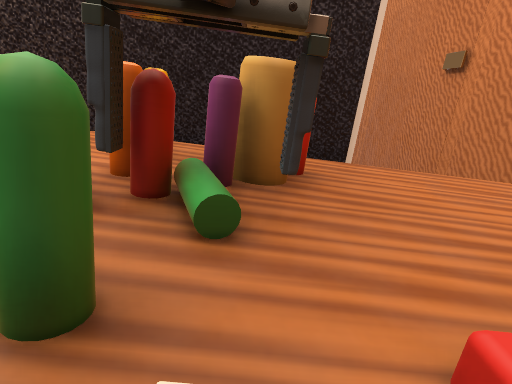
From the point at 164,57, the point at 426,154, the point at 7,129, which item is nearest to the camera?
the point at 7,129

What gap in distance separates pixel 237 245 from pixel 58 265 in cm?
9.7

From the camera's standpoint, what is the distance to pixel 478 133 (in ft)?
2.901

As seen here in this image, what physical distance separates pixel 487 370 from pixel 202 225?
0.134 meters

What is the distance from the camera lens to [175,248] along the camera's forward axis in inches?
6.59

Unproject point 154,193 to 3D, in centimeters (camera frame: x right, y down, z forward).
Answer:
(-7.4, 0.1, 23.0)

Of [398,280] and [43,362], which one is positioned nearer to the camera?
[43,362]

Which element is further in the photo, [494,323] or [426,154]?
[426,154]

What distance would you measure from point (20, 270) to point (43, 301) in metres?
0.013

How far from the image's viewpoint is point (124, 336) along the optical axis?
10.7 centimetres

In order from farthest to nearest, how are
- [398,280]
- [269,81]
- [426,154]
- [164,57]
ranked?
[426,154], [164,57], [269,81], [398,280]

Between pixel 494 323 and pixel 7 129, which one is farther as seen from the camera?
pixel 494 323

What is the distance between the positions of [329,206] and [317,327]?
15.3 centimetres

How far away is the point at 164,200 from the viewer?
9.07 inches

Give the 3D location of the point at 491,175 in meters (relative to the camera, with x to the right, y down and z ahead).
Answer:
(0.614, -0.043, 0.821)

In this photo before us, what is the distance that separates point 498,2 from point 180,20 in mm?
1070

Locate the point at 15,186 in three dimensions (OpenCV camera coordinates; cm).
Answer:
(-6.5, -0.1, 8.5)

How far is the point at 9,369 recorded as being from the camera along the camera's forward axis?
0.297 feet

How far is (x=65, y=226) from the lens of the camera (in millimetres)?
95

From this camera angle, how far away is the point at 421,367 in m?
0.111

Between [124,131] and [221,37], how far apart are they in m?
0.272

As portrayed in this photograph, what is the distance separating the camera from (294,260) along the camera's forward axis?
0.562 ft

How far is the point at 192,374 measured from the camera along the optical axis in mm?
97
